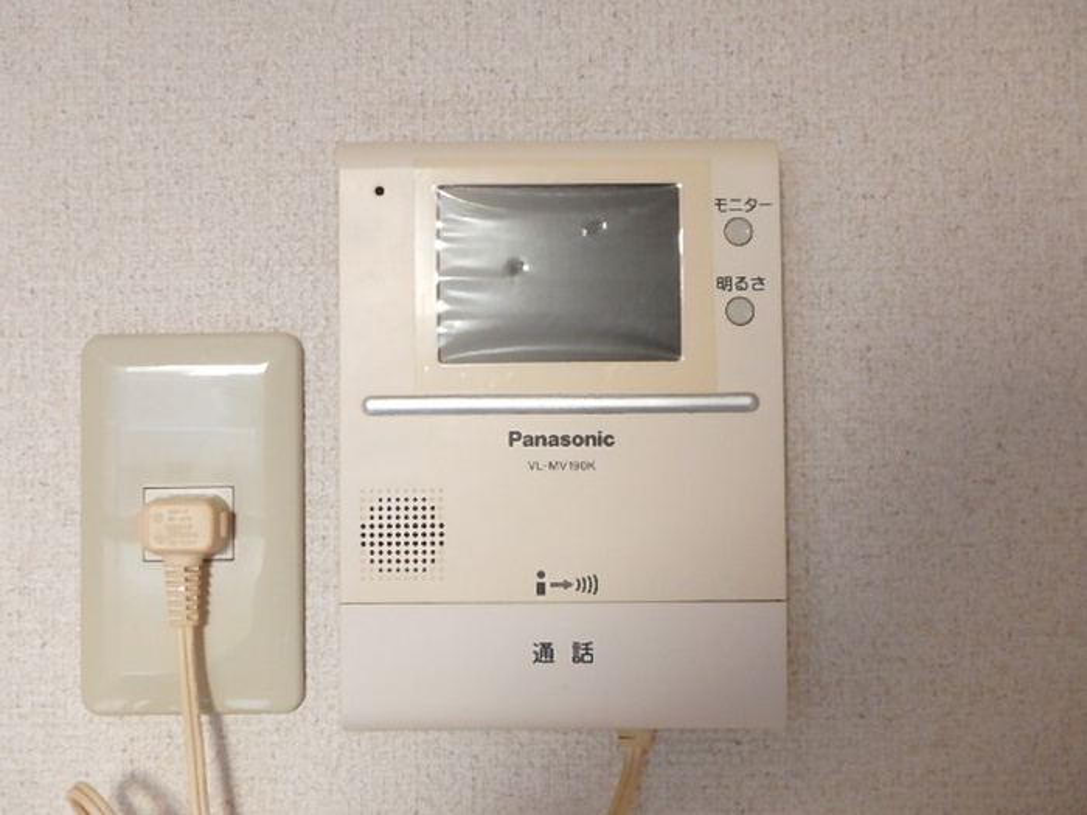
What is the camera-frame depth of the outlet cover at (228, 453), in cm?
48.1
